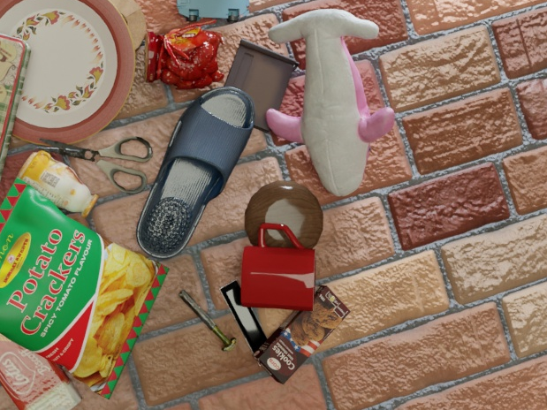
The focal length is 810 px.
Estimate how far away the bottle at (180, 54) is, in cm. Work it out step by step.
Edge pixels: (145, 75), (223, 75)
Real span across the line of sight ~ 10.7 cm
Span in pixels = 223 - 145 = 78 px
Distance = focal length * real span / span in pixels = 810 * 10.7 / 78 = 111.1 cm
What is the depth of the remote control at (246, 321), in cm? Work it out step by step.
Edge pixels: (227, 283), (260, 347)
Real span across the line of sight ~ 10.2 cm
Span in pixels = sqrt((260 - 227)**2 + (347 - 283)**2) = 72 px
Distance = focal length * real span / span in pixels = 810 * 10.2 / 72 = 114.8 cm
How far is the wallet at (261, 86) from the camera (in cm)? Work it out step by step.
Edge pixels: (284, 56), (255, 127)
Real span across the line of sight ~ 11.2 cm
Span in pixels = sqrt((284 - 255)**2 + (127 - 56)**2) = 77 px
Distance = focal length * real span / span in pixels = 810 * 11.2 / 77 = 117.8 cm
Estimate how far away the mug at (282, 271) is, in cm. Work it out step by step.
Edge pixels: (277, 223), (277, 308)
Real span across the line of sight ~ 11.7 cm
Span in pixels = 308 - 223 = 85 px
Distance = focal length * real span / span in pixels = 810 * 11.7 / 85 = 111.5 cm
